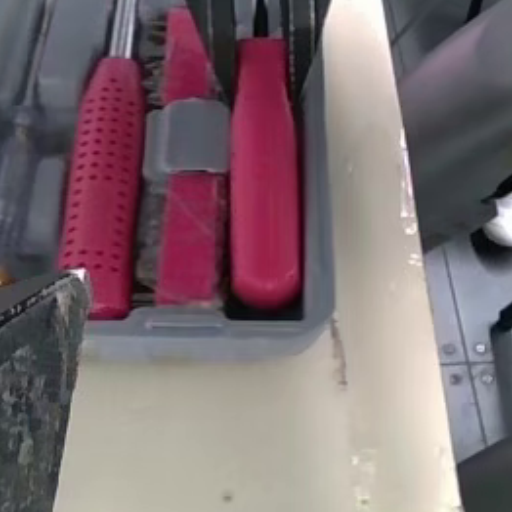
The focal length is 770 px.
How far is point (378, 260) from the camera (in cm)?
24.5
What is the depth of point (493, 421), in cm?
92.8
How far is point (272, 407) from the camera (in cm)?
21.5
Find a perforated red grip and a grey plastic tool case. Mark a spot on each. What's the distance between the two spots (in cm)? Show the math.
Perforated red grip: at (104, 178), depth ≈ 23.6 cm
Grey plastic tool case: at (321, 247), depth ≈ 23.0 cm
Difference in the image plane ≈ 6.9 cm
Depth difference = 23.6 - 23.0 = 0.6 cm
Straight-line distance = √(difference in the image plane² + depth difference²) = √(6.9² + 0.6²) = 6.9 cm
